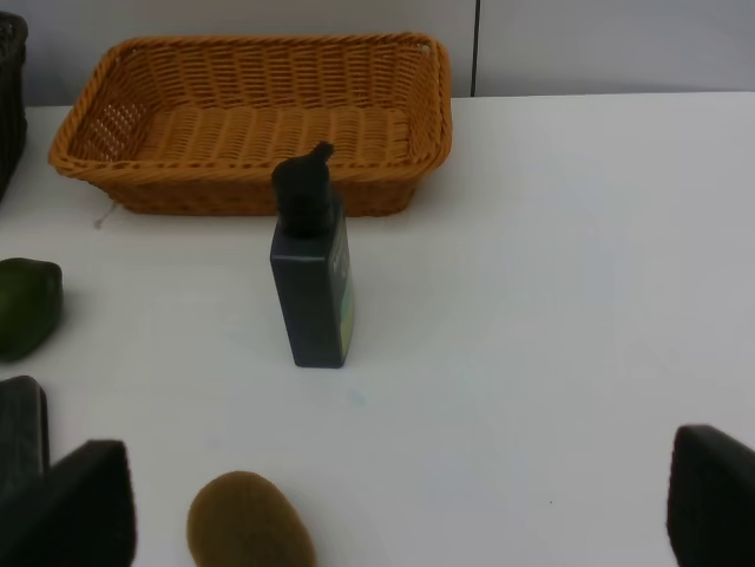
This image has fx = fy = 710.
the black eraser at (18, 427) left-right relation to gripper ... left
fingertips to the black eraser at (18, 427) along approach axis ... 26.0 centimetres
